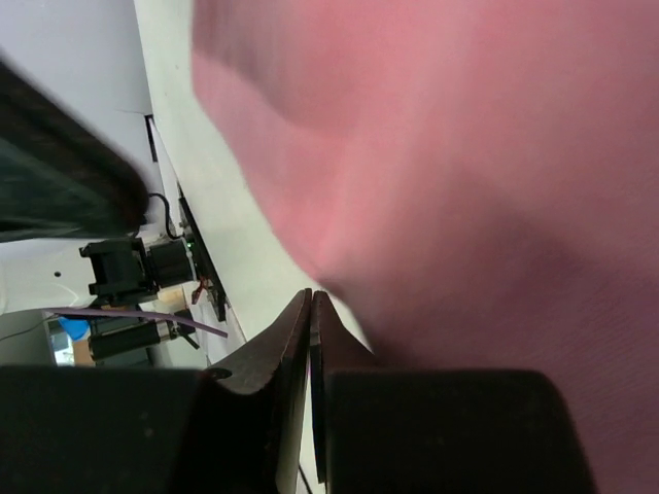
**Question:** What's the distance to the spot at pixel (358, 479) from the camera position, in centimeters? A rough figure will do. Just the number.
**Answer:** 3

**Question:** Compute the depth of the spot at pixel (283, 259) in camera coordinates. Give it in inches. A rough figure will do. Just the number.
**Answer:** 10

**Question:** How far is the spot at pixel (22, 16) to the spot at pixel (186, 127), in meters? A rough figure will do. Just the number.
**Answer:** 0.35

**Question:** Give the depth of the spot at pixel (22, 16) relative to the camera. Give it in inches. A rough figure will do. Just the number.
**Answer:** 22

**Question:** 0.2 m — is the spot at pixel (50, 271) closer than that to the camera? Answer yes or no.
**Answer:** No

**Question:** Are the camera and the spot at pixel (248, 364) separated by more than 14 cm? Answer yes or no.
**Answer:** No

